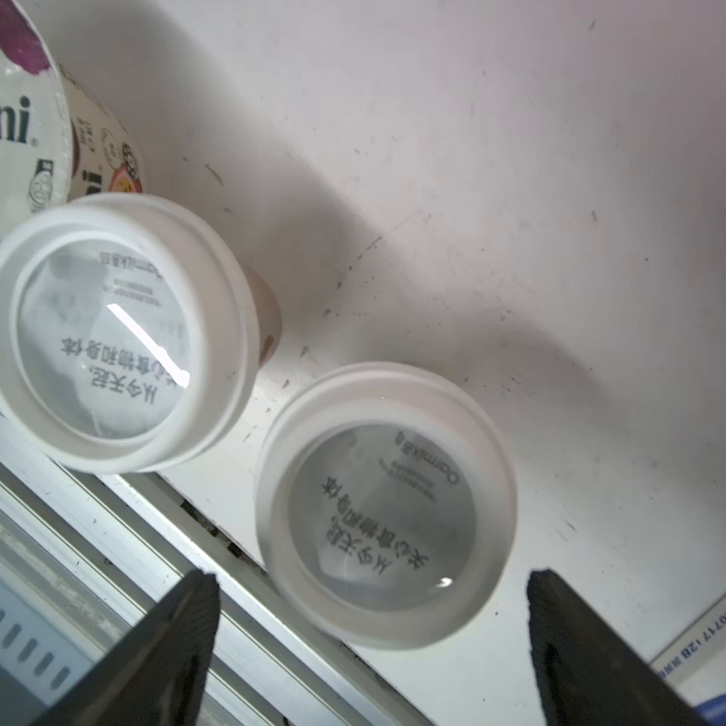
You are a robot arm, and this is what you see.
A grasp on the cup @ 386,504 requires a jaw opening of about 2.6 inches.
Relative to the camera, the cup @ 386,504 sits at a depth of 4.2 inches.
